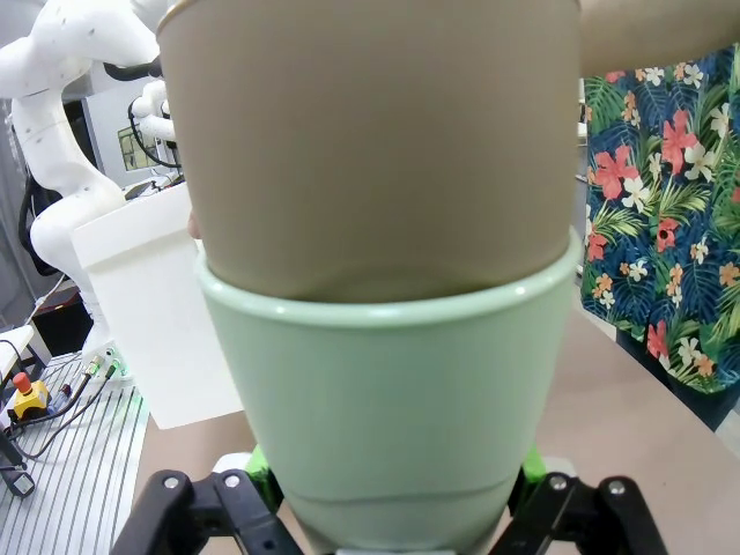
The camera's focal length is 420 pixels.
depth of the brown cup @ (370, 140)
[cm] 5.3 centimetres
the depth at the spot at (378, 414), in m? 0.069 metres
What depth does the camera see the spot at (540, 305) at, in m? 0.066 metres
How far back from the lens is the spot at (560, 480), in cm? 9.1 centimetres
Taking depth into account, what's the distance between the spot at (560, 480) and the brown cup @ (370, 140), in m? 0.092 metres
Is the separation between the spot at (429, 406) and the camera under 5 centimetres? no
